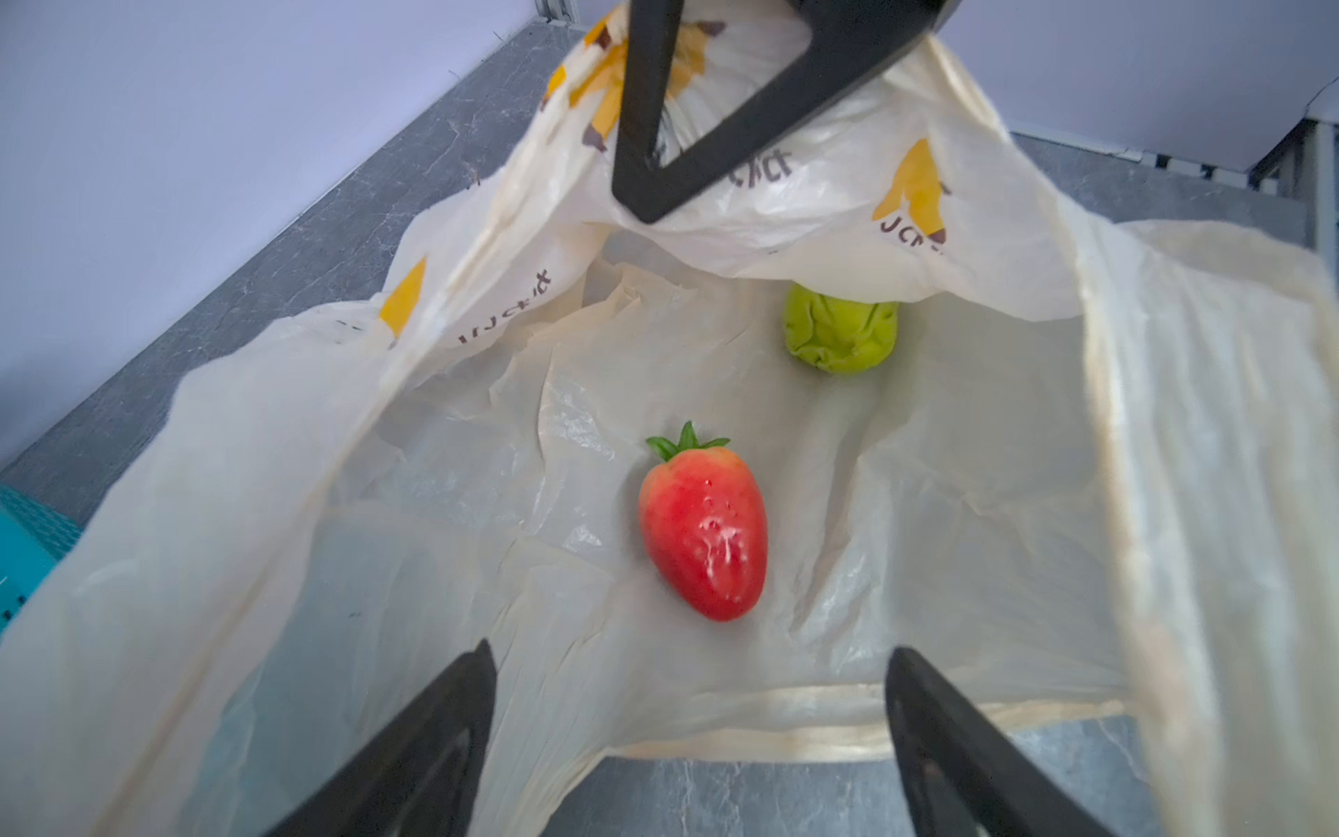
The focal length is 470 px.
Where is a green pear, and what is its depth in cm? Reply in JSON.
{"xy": [841, 337], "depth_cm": 25.4}
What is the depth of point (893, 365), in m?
0.28
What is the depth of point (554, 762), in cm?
21.9
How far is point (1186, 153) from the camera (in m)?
0.39
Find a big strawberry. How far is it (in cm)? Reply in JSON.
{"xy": [703, 529], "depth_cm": 21.4}
